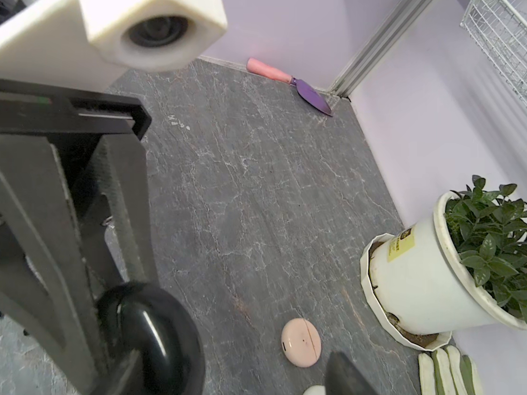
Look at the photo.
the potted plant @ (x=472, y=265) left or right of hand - Right
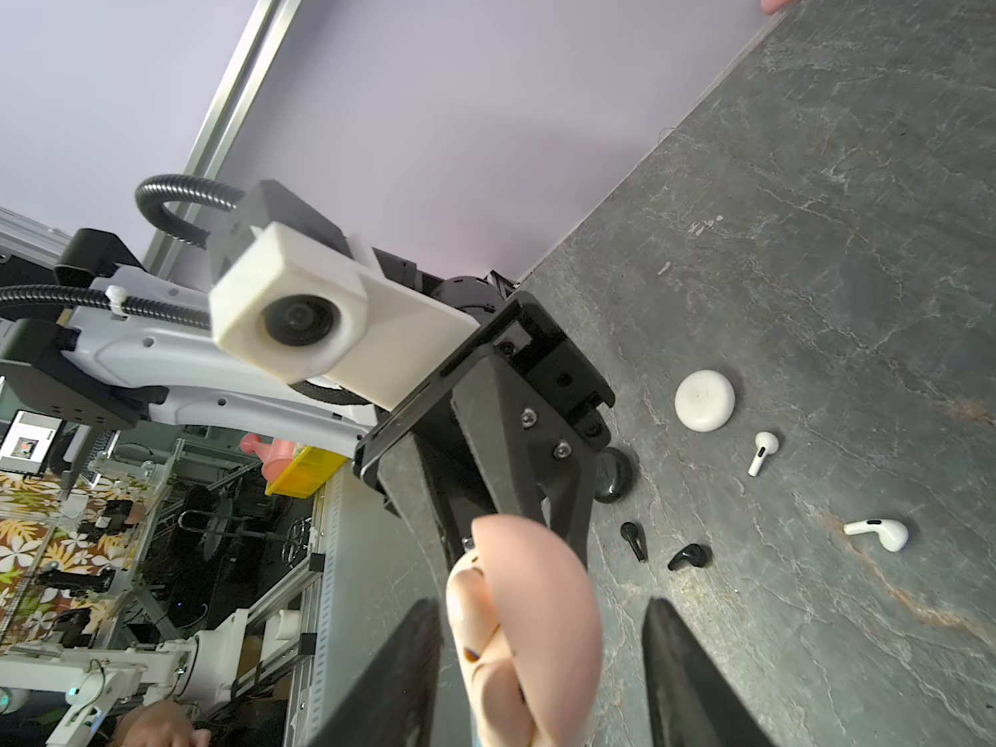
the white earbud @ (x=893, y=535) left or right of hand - Right
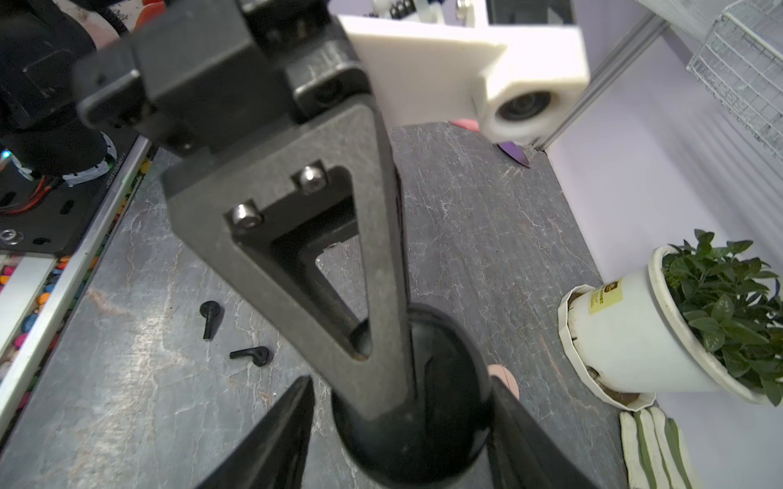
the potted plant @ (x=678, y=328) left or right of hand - Right
